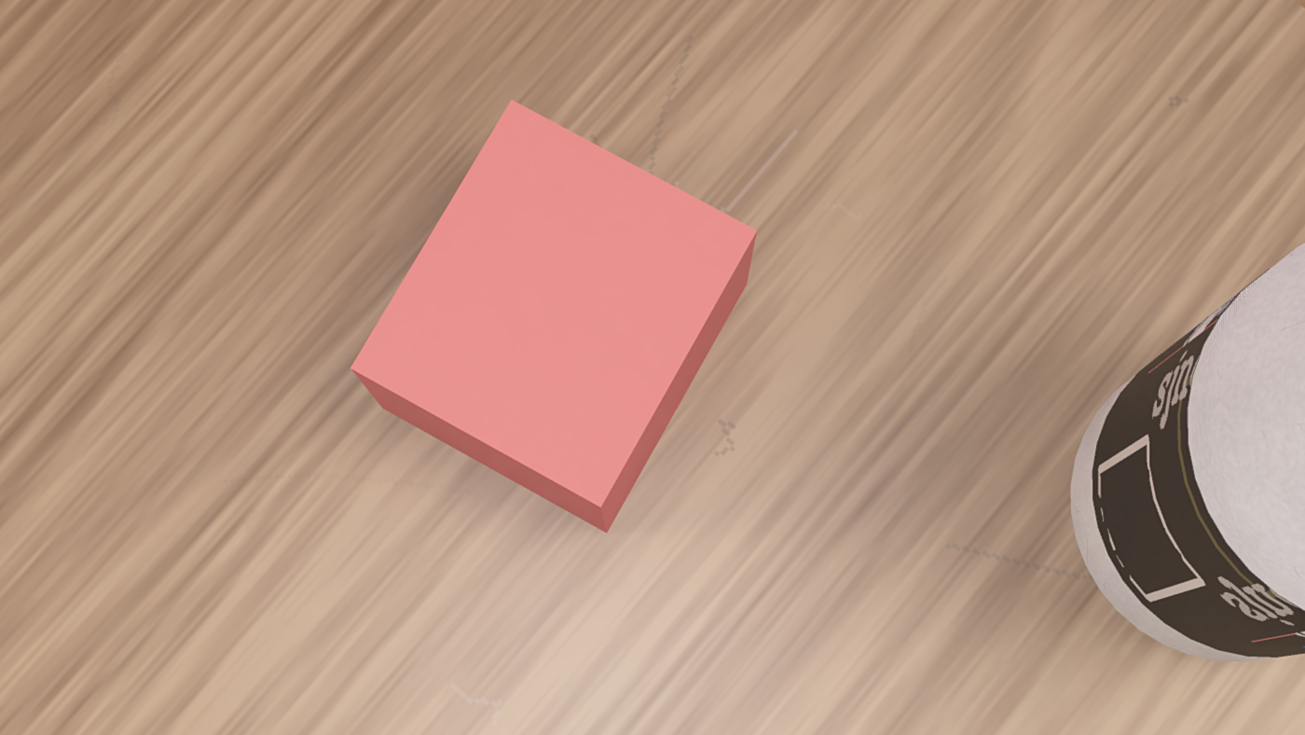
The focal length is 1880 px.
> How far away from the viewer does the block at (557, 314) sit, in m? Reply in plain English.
Depth: 0.262 m.
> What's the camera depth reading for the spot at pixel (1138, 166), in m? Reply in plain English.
The depth is 0.299 m.
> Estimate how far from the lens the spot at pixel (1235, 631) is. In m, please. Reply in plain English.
0.249 m or so.
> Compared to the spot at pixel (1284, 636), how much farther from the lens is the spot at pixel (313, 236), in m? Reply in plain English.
The gap is 0.058 m.
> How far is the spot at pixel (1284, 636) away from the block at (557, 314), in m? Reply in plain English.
It comes to 0.105 m.
